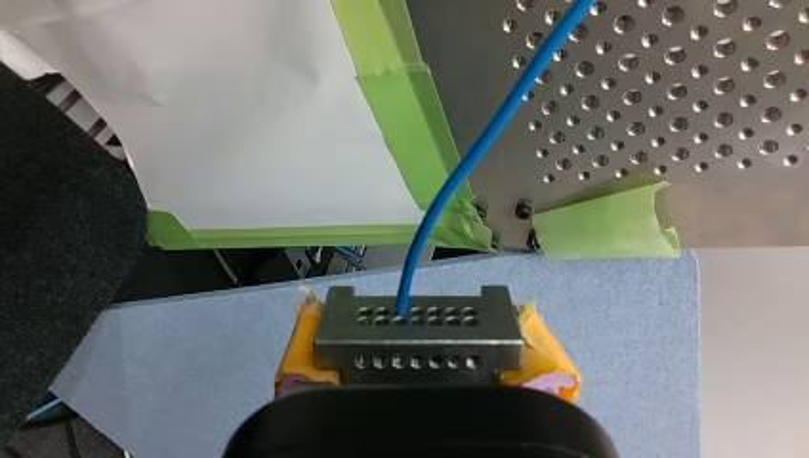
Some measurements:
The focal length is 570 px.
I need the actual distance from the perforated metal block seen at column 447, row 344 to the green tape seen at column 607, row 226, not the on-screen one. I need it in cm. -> 26.2 centimetres
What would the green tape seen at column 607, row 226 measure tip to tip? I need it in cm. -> 7.6 centimetres
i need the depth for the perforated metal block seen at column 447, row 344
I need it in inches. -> 4.4 inches
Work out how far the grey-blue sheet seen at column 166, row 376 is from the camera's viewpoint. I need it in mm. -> 571 millimetres
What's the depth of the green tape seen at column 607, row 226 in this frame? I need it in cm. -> 34.5 centimetres
